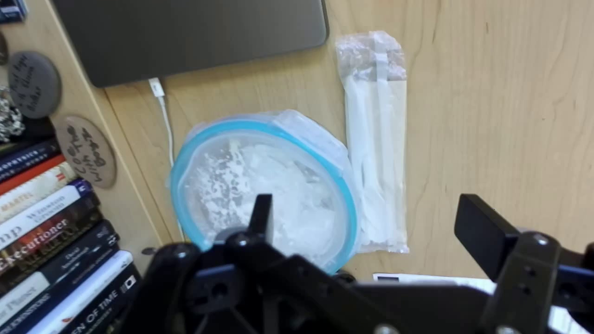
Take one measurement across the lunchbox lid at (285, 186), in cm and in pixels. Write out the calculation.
Actual size: about 15.0 cm
Endpoints: (175, 165), (359, 201)
Apparent size = sqrt((359 - 175)^2 + (201 - 165)^2) = 187 px
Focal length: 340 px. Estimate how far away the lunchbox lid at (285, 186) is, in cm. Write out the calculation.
Depth = focal length * actual size / apparent size = 340 * 15.0 / 187 = 27.3 cm
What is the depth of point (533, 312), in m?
0.075
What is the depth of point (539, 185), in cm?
28.8
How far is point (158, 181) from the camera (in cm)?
40.6
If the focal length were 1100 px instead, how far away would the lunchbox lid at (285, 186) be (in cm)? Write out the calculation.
Depth = focal length * actual size / apparent size = 1100 * 15.0 / 187 = 88.2 cm
